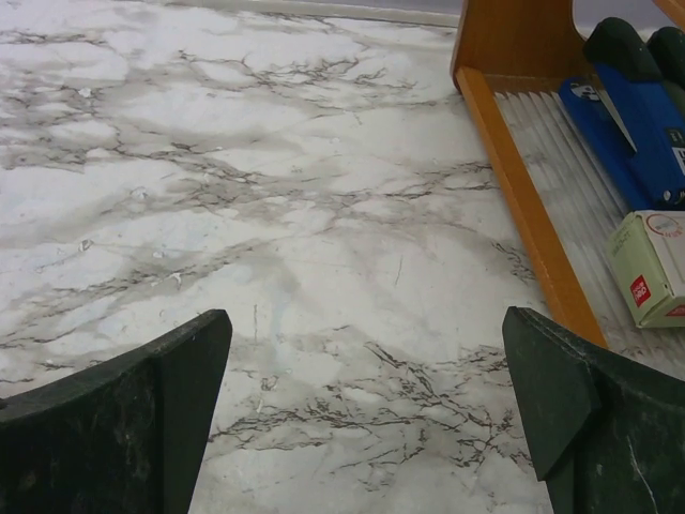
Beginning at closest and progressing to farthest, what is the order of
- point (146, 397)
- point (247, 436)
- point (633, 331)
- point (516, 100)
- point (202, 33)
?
point (146, 397), point (247, 436), point (633, 331), point (516, 100), point (202, 33)

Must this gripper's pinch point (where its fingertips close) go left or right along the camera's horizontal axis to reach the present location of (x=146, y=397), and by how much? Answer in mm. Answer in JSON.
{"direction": "left", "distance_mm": 49}

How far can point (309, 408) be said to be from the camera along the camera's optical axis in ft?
0.712

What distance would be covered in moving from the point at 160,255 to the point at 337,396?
0.425ft

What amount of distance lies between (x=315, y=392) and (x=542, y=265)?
0.137 metres

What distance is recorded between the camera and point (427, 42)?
422mm

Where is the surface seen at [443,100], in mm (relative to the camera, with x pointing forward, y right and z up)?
(367, 82, 126)

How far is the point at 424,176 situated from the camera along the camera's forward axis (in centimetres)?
31.2

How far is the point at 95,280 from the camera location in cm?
26.0

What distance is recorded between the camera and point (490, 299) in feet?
0.830

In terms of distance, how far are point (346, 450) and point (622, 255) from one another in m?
0.173

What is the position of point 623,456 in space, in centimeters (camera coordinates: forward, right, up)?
(7.2, 4.7, -3.3)

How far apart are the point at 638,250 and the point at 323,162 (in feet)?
0.654

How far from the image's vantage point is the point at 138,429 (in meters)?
0.097

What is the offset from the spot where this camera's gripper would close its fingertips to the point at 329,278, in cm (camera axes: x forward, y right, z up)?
(11.2, -1.5, 0.7)

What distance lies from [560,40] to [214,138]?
265 mm

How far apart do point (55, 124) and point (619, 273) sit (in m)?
0.374

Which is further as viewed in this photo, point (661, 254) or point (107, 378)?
point (661, 254)

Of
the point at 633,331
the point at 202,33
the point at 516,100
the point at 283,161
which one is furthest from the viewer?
the point at 202,33

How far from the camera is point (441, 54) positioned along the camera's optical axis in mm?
410

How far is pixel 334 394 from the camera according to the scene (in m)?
0.221

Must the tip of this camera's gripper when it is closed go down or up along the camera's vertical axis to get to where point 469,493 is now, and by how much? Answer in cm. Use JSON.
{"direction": "down", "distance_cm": 8.2}

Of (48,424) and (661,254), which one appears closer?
(48,424)

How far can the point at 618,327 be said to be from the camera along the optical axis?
232 millimetres

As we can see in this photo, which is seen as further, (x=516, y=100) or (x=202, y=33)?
(x=202, y=33)

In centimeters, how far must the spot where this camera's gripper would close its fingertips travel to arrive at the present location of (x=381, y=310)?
10.1

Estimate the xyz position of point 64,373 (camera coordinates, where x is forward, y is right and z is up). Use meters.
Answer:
(0.228, -0.129, -0.054)
